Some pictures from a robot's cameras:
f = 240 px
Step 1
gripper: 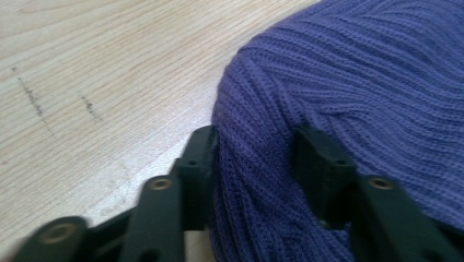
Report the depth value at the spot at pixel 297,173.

The camera is 92 millimetres from the spot at pixel 297,173.

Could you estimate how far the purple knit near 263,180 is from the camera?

91 millimetres.

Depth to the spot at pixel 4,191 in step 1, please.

I'd say 110 millimetres.

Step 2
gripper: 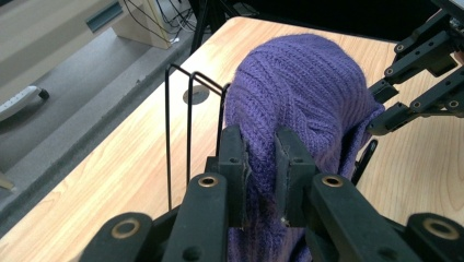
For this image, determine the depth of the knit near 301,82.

103 millimetres, roughly.

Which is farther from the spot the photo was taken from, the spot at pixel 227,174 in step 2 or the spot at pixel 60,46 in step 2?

The spot at pixel 60,46 in step 2 is the more distant one.

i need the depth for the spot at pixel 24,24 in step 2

955 millimetres from the camera.

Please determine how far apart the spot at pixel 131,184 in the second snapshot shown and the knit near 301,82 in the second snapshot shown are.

Straight line: 308 millimetres.

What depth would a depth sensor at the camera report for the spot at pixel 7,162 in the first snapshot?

It's roughly 112 millimetres from the lens.

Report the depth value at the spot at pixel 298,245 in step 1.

89 millimetres from the camera.

